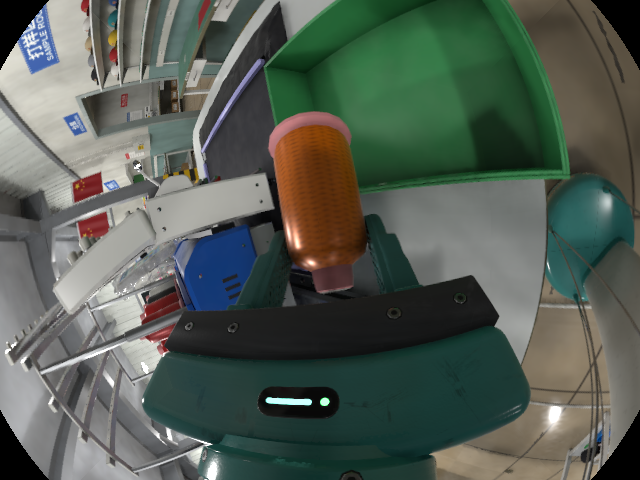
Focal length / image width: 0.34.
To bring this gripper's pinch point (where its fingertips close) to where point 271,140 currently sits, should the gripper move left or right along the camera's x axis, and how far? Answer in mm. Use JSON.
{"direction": "left", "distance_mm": 41}

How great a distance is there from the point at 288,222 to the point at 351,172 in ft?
0.169

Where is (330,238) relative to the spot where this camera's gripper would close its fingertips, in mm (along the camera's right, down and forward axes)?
(0, 3, -37)

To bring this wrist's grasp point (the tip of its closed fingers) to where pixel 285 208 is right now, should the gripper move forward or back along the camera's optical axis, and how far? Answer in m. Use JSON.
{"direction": "back", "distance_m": 0.021}

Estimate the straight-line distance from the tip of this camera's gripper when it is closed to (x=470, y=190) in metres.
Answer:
0.168

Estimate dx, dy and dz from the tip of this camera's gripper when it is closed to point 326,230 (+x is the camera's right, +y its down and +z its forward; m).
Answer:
(-0.002, -0.001, -0.037)

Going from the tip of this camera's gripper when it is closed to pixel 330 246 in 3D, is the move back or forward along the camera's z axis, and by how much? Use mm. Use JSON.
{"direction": "back", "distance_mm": 37}

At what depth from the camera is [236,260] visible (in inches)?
12.38

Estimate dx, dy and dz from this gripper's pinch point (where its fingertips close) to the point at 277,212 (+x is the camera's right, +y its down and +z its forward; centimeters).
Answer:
(-10.0, -5.7, 32.3)

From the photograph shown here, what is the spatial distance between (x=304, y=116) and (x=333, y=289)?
0.112 metres

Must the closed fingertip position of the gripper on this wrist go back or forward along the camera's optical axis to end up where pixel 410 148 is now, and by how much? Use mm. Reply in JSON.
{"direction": "forward", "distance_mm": 73}

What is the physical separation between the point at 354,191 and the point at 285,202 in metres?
0.043

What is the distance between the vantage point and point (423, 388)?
0.035 meters

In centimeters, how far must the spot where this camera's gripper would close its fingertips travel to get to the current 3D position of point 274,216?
35.9

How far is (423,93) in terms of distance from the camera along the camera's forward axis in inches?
7.33

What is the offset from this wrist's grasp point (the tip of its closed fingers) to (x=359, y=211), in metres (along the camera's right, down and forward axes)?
(0.018, -0.013, -0.023)

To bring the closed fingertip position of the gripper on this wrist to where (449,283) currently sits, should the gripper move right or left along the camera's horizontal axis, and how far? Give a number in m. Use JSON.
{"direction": "right", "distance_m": 0.035}

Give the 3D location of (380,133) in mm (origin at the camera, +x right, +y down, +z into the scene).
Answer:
(76, -135, 246)

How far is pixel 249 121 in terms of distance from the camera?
0.455m

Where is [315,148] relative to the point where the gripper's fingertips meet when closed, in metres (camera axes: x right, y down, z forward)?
(-0.008, -0.053, -0.026)
